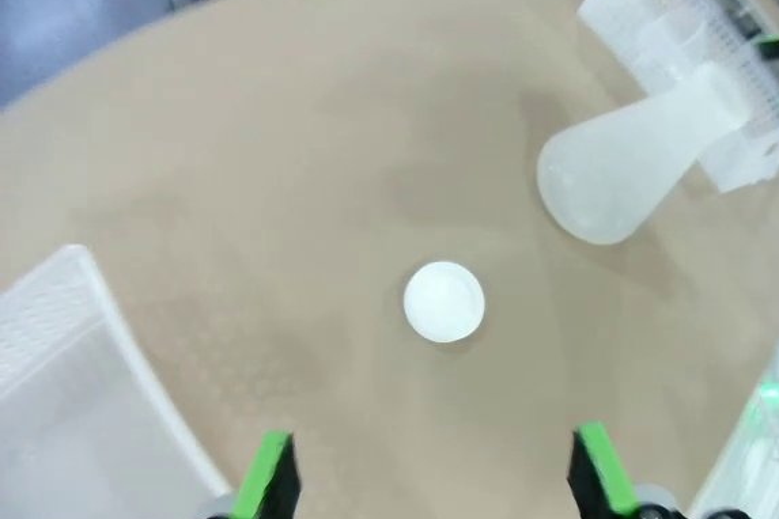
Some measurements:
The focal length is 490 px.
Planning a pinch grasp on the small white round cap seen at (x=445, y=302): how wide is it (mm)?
55 millimetres.
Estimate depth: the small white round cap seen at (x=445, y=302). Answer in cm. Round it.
32 centimetres.
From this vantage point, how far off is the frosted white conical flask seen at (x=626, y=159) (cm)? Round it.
32 centimetres.
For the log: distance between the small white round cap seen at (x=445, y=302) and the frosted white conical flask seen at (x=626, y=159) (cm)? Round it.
16 centimetres.
